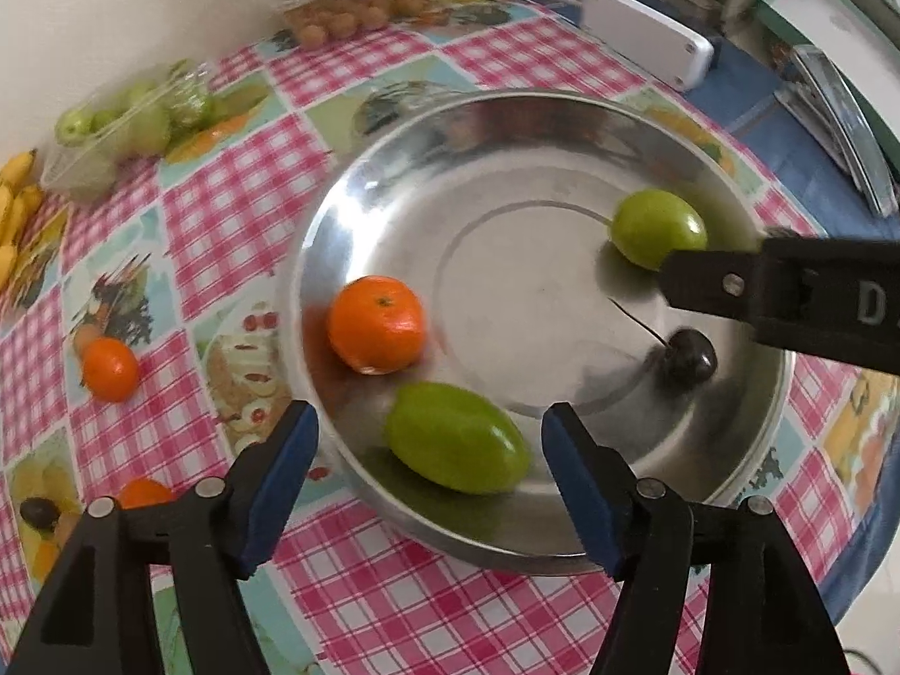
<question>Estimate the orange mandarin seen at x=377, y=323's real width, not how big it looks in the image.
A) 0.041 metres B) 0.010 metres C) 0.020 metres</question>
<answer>A</answer>
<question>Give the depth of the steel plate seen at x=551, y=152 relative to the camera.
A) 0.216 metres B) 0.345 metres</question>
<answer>A</answer>
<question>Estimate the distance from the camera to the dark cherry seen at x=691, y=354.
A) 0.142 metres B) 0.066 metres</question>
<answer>A</answer>
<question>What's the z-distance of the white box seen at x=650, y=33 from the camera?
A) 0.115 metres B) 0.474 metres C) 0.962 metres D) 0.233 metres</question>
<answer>D</answer>
